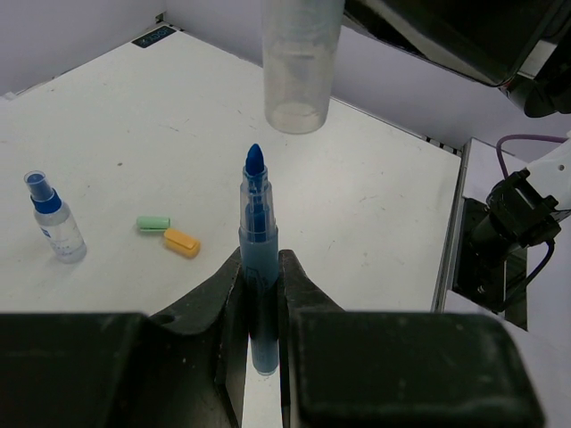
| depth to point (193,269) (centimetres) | 43.2 |
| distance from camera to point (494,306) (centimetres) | 48.0 |
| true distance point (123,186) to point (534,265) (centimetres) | 64.0 |
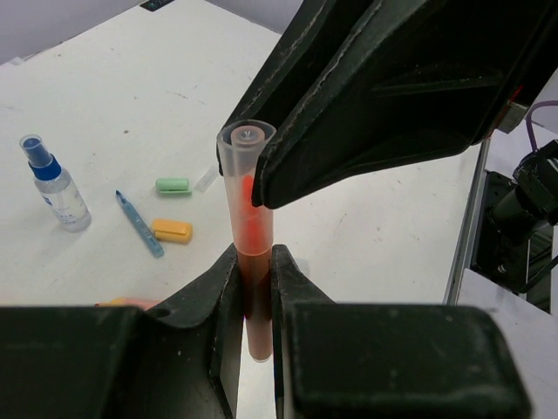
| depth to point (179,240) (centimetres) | 39.8 |
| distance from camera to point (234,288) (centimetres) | 10.3 |
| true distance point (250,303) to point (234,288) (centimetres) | 2.2 |
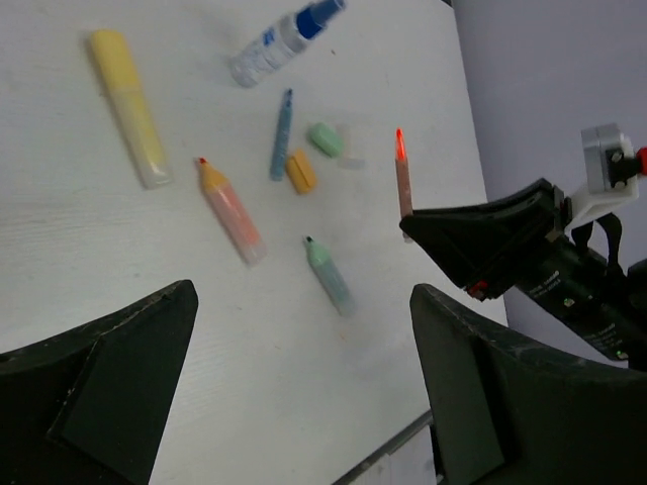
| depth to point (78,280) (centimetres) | 27.0 |
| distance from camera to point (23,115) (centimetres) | 25.8 |
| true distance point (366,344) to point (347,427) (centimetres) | 9.5 |
